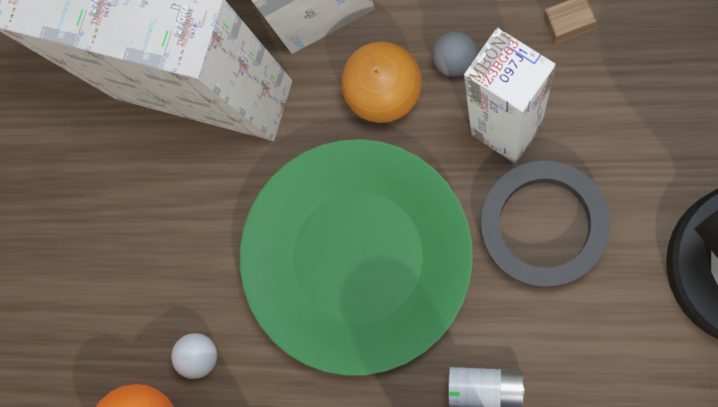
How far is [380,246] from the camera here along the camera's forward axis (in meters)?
0.774

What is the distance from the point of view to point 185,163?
81.7 centimetres

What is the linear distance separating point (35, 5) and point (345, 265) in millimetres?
333

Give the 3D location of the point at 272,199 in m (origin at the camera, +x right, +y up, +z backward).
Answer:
(-0.078, 0.003, -0.779)

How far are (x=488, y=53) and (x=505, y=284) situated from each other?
0.245 metres

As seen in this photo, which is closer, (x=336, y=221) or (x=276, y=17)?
(x=276, y=17)

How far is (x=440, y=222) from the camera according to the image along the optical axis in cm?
75.9

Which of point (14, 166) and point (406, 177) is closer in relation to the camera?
point (406, 177)

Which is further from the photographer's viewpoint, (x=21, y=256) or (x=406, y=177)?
(x=21, y=256)

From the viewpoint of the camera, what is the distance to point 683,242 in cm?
70.5

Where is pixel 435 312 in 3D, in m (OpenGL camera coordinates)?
(0.066, -0.093, -0.746)

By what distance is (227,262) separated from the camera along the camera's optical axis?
79.8 cm

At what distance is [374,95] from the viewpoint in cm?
73.5

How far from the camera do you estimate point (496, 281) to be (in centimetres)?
75.8

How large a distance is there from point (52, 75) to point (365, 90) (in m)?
0.327

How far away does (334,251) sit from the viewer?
30.70 inches

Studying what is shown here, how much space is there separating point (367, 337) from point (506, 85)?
28.0 cm
